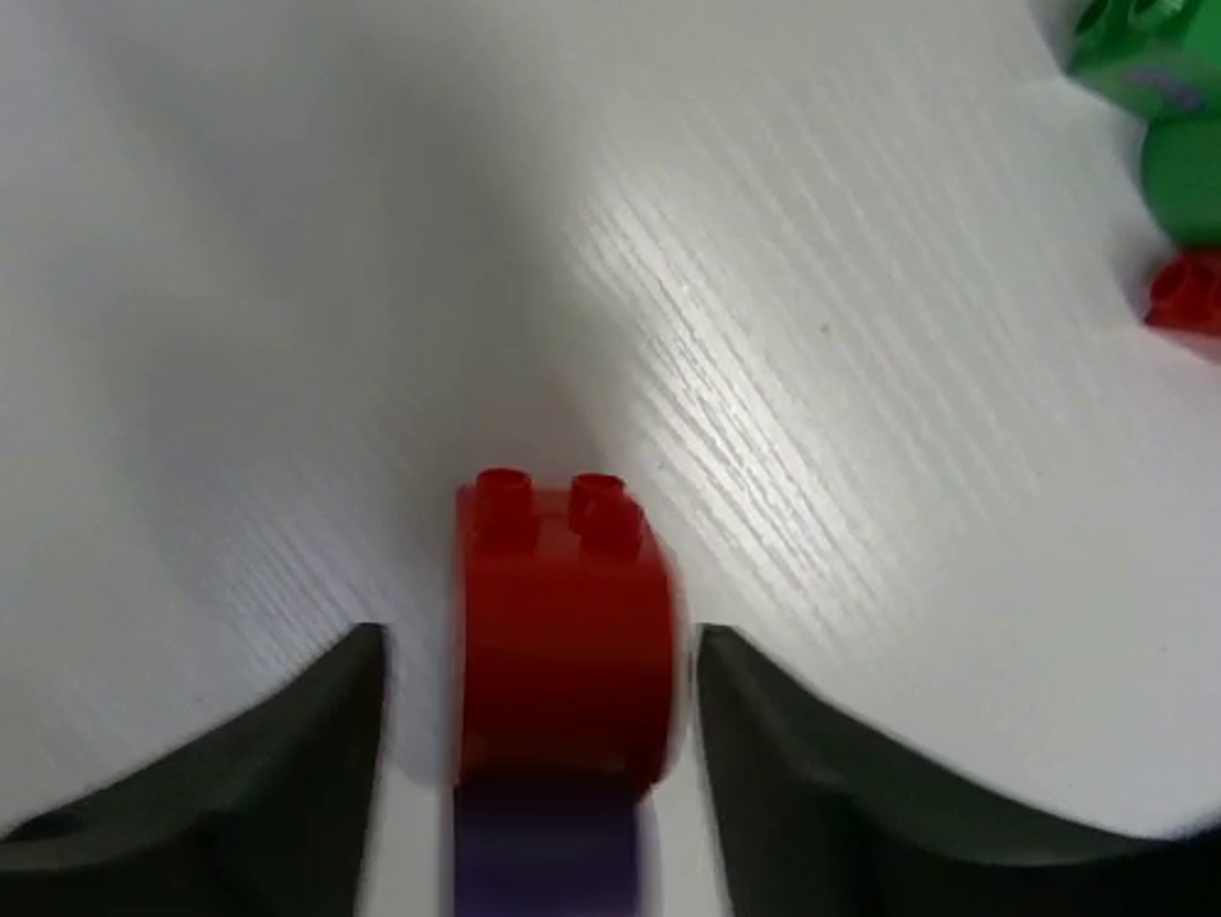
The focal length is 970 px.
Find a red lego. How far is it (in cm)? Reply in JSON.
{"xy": [570, 616], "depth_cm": 13.4}
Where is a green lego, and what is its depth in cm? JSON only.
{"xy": [1207, 23], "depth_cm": 14.4}
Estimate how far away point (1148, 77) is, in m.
0.157
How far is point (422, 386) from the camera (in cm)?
18.1
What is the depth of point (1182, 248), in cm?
18.1
